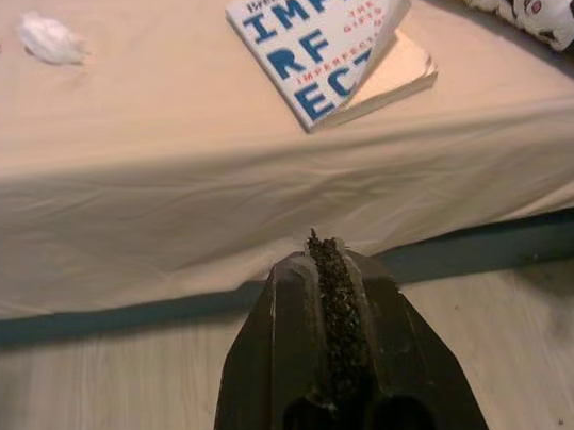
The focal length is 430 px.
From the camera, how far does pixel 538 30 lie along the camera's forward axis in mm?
423

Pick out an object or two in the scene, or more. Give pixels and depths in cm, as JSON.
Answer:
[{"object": "floor", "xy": [64, 402], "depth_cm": 67.7}, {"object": "book", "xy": [324, 39], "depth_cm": 40.4}]

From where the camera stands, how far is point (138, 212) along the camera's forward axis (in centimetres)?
38.8

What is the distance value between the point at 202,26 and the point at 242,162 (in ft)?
0.542

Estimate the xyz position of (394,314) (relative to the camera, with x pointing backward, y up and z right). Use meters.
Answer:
(-0.073, -0.017, 0.018)

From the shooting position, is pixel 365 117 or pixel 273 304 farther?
pixel 365 117

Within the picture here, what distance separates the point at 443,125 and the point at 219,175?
0.689 feet

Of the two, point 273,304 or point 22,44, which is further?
point 22,44

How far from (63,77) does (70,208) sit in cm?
12.7

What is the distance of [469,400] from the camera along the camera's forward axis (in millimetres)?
62

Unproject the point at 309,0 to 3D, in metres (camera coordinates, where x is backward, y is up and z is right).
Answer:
(-0.423, 0.210, 0.022)

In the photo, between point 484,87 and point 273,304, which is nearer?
point 273,304

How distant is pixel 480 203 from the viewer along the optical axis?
1.603ft

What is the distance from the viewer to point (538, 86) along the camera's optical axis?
0.421m

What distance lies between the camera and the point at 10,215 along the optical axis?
1.198 feet

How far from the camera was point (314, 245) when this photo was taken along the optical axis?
93 millimetres

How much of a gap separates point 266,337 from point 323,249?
0.085 feet

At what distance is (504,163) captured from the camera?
439 mm
